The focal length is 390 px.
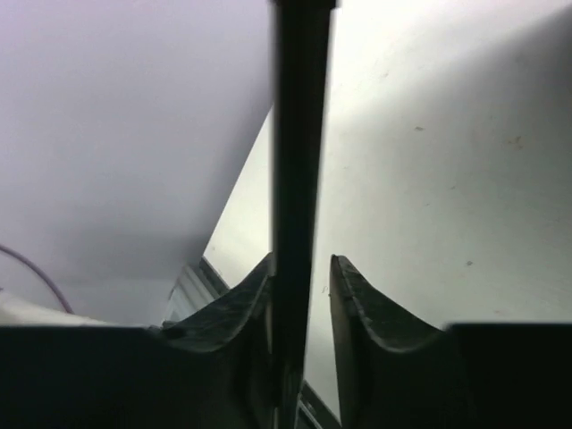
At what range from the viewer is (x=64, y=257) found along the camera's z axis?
0.736 meters

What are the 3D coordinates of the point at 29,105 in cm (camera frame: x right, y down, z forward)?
(-40.5, -17.3, 63.8)

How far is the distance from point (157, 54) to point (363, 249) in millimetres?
514

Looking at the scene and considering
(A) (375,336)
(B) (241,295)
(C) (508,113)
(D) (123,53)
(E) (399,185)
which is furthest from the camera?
(D) (123,53)

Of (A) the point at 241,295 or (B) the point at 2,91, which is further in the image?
(B) the point at 2,91

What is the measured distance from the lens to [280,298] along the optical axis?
0.104 meters

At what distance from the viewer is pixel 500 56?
1.345 feet

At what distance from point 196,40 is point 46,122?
11.50 inches

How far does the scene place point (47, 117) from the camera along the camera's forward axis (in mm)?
655

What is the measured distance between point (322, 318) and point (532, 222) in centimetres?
27.2

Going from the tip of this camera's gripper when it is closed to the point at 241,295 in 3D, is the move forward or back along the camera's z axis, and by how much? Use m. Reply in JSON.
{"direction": "back", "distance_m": 0.049}

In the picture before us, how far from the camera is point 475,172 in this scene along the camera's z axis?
1.286ft

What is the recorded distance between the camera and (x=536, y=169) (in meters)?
0.344

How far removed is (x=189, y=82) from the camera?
0.747 metres

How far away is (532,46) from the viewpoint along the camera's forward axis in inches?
15.17

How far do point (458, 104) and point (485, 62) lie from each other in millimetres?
54

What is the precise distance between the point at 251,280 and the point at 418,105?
442 millimetres

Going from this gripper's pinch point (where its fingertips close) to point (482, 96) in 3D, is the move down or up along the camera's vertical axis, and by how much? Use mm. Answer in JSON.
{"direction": "up", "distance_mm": 150}

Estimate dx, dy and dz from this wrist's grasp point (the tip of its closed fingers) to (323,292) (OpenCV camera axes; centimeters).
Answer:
(4.2, 8.5, 36.2)

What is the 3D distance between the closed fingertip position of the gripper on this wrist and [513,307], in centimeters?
26.6

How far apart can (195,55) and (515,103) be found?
22.39 inches

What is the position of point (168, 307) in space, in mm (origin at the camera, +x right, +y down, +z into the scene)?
(-254, 202, 864)

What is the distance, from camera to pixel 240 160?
0.850m

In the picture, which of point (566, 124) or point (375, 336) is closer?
point (375, 336)

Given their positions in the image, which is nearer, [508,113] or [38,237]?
[508,113]

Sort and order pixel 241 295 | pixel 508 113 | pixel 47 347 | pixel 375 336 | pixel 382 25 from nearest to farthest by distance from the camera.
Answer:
1. pixel 47 347
2. pixel 375 336
3. pixel 241 295
4. pixel 508 113
5. pixel 382 25

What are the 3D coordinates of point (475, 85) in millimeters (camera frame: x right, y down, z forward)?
(216, -147, 425)
